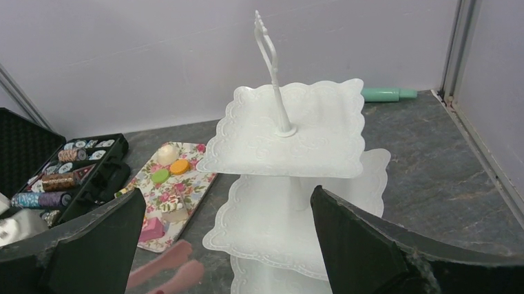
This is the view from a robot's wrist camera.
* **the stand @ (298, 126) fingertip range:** 7.1 inches
